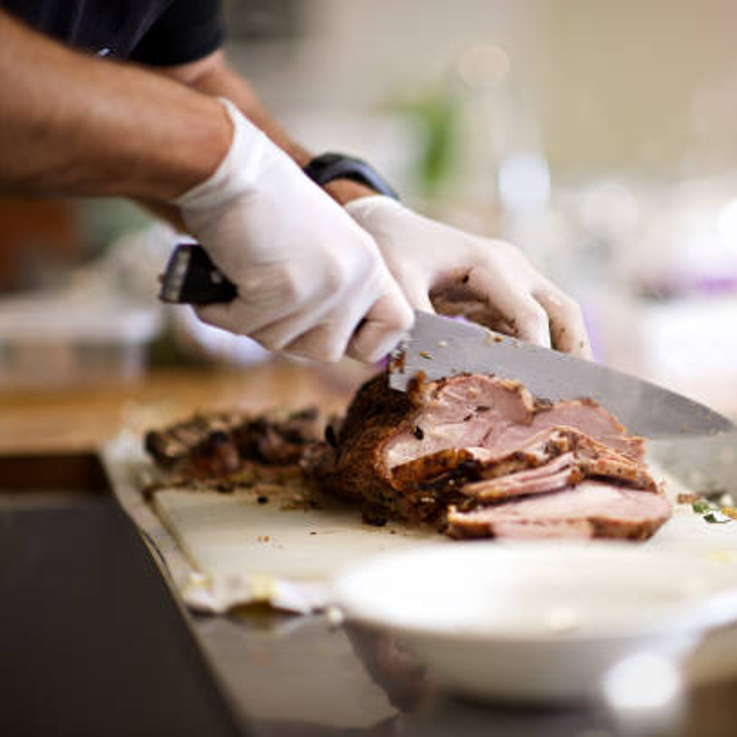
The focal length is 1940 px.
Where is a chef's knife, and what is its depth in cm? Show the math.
Position in the image: (488, 354)
Edges: (167, 272), (732, 424)
Apparent span = sqrt((732 - 167)^2 + (424 - 272)^2) = 585 px
True span: about 37.0 cm
Depth = focal length * true span / apparent span = 1940 * 37.0 / 585 = 122.7 cm
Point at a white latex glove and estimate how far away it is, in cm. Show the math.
Position in the image: (292, 258)
Edges: (221, 100), (377, 359)
Apparent span = sqrt((377 - 221)^2 + (359 - 100)^2) = 302 px
True span: about 17.9 cm
Depth = focal length * true span / apparent span = 1940 * 17.9 / 302 = 115.0 cm
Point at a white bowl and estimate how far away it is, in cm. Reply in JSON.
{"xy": [540, 611], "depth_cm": 90.6}
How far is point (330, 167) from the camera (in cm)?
134.6
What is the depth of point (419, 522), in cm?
119.0
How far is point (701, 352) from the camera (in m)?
2.017
